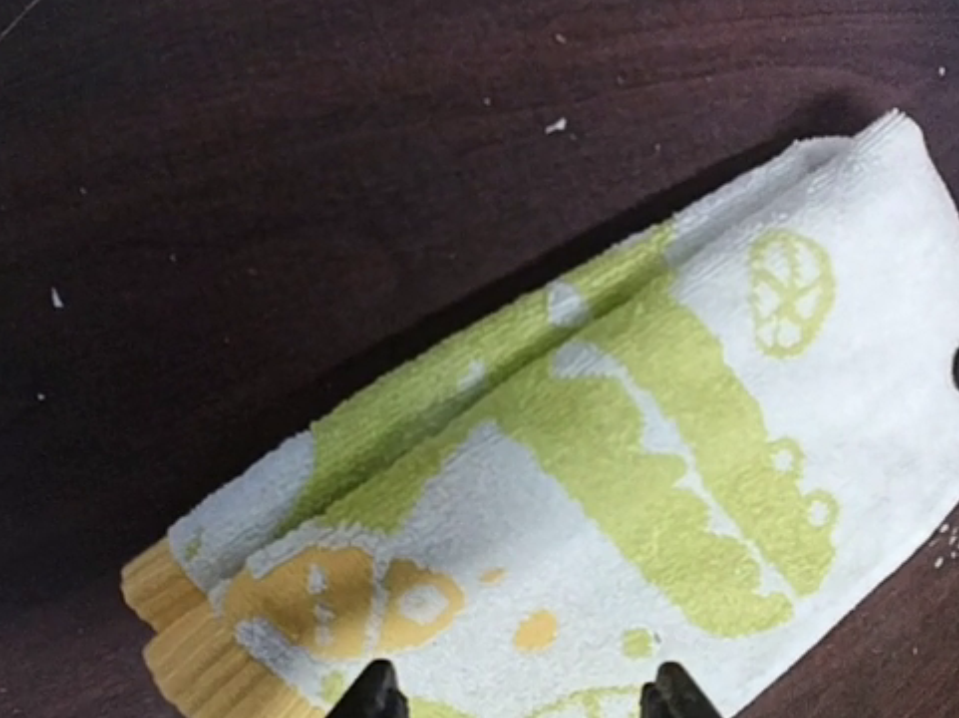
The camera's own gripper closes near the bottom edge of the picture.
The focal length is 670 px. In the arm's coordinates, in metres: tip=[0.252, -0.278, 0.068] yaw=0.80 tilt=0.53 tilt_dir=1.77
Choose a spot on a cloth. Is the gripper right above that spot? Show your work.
Cloth: at (674, 457)
Going straight down, the gripper lands at: (463, 602)
Gap right in the picture ≈ 0.048 m
Gap up in the picture ≈ 0.028 m
Picture right, in the arm's axes = (cos(yaw), sin(yaw)) = (cos(0.80), sin(0.80)) = (0.697, 0.717)
Picture up, in the arm's axes = (-sin(yaw), cos(yaw)) = (-0.717, 0.697)
Move = gap right · picture right + gap up · picture up = 0.048 · (0.697, 0.717) + 0.028 · (-0.717, 0.697) = (0.013, 0.054) m
Goal = tip + move = (0.252, -0.278) + (0.013, 0.054) = (0.265, -0.224) m
Distance to move = √(0.013² + 0.054²) = 0.056 m
Lined up (within 0.02 m)? 0.056 ≥ 0.02, so no
